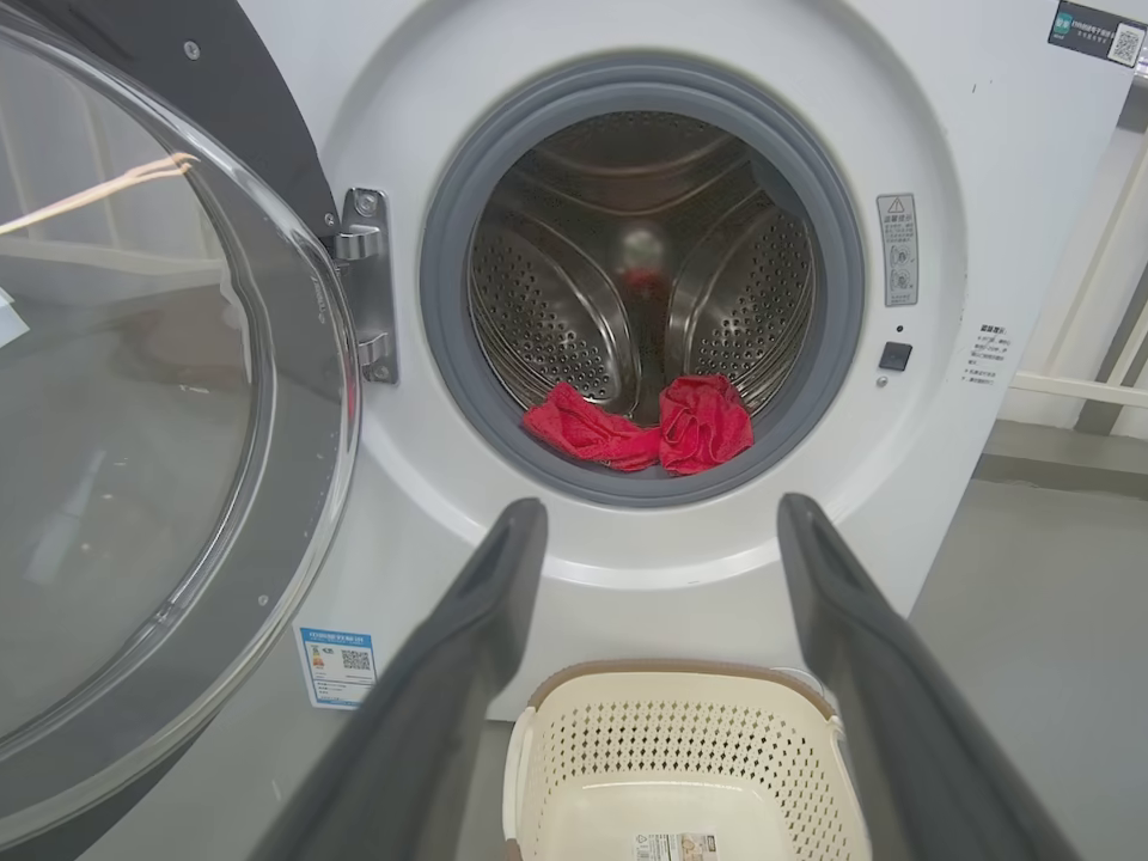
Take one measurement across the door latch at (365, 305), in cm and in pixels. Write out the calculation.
Actual span ≈ 14.1 cm
Edges: (357, 188), (371, 381)
Span in the image = √((371 - 357)² + (381 - 188)²) = 194 px
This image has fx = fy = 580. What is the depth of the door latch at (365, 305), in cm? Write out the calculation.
Distance = focal length · actual span / span in the image = 580 · 14.1 / 194 = 42.2 cm
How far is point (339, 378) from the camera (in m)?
0.287
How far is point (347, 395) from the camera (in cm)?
28.9
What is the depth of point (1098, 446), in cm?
152.1
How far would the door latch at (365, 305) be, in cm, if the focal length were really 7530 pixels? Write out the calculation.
Distance = focal length · actual span / span in the image = 7530 · 14.1 / 194 = 547.3 cm
